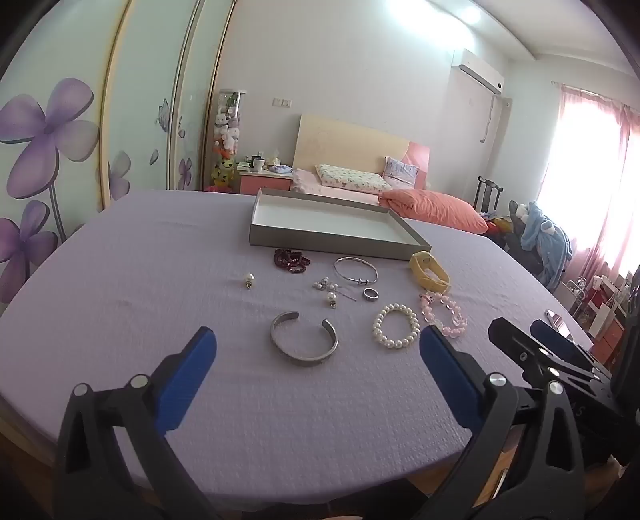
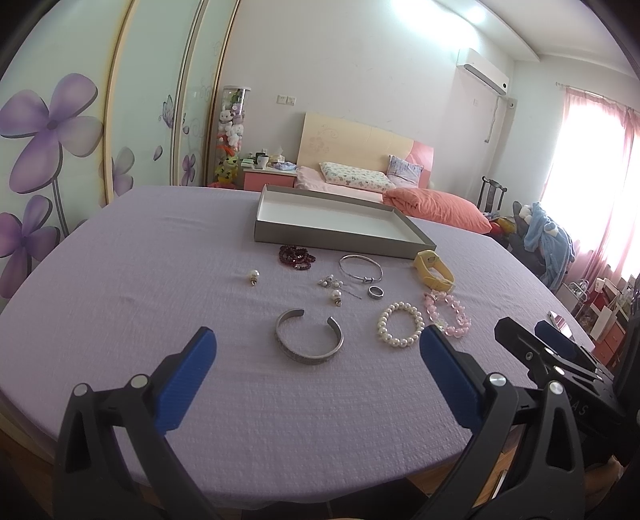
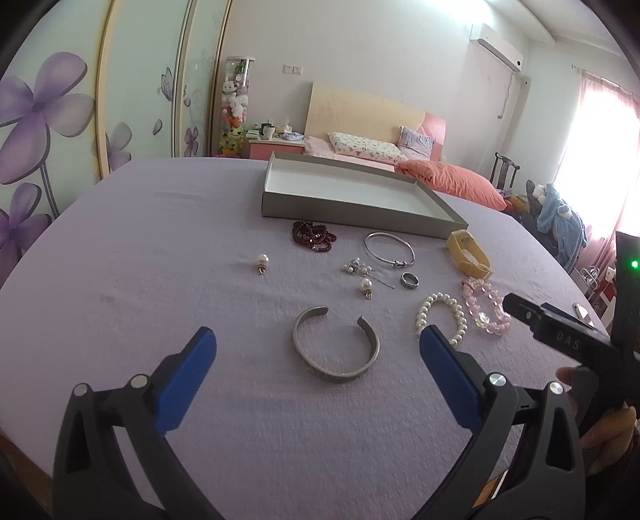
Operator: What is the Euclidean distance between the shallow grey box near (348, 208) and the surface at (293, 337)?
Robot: About 0.192 metres.
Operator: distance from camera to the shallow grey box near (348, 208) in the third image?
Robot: The depth is 0.309 metres.
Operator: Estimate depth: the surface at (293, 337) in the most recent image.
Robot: It's roughly 0.172 metres from the lens.
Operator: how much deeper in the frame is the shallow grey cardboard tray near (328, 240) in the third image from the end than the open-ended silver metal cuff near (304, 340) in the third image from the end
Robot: Something like 0.150 metres.
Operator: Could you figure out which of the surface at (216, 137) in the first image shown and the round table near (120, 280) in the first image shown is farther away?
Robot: The surface at (216, 137) in the first image shown is further.
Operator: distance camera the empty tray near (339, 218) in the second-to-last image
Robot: It's about 0.518 metres away.
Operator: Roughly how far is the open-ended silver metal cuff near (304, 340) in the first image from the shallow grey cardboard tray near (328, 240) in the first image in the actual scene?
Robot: approx 0.189 metres
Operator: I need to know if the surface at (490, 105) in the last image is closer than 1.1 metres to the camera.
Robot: No.
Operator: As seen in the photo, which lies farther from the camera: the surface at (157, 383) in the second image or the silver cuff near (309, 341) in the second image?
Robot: The farther one is the silver cuff near (309, 341) in the second image.
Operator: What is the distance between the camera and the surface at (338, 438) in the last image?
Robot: 0.123 metres.
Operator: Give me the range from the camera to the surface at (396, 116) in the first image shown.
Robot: I'd say 2.186 metres.
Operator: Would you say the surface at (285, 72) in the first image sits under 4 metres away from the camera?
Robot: Yes.
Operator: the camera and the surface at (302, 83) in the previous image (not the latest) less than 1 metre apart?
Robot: No.
